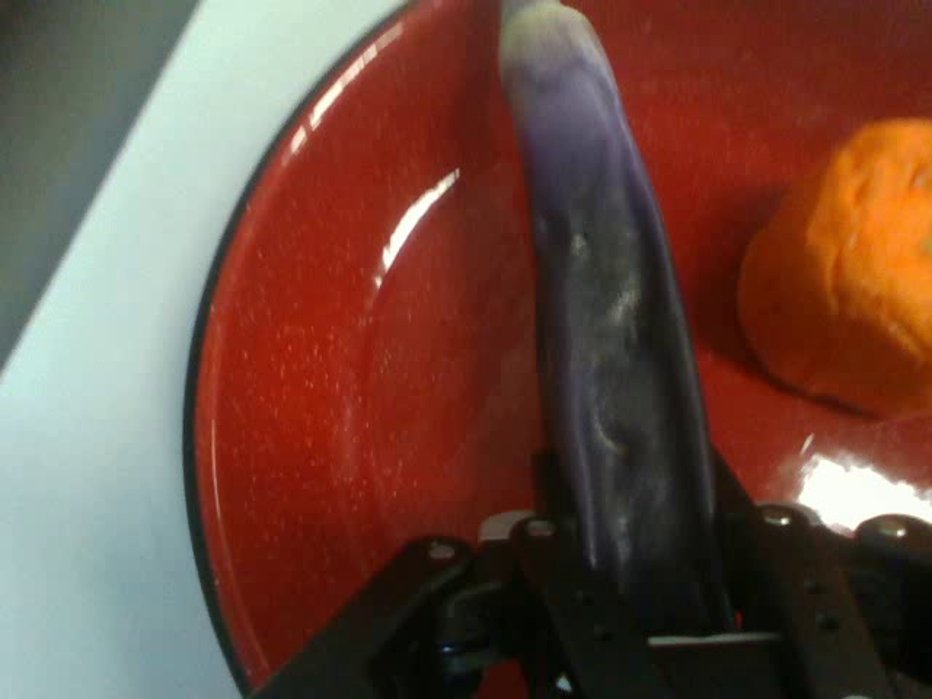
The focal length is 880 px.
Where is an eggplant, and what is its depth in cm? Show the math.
Location: (616, 364)
Edge pixels: (538, 329), (681, 303)
Span in the image = √((681 − 538)² + (329 − 303)²) = 145 px
Real span ≈ 2.7 cm
Depth = focal length × real span / span in the image = 880 × 2.7 / 145 = 16.4 cm
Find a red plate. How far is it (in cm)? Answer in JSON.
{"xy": [364, 415], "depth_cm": 22.4}
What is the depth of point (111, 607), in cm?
21.9
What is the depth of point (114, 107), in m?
0.253
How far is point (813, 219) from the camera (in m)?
0.190
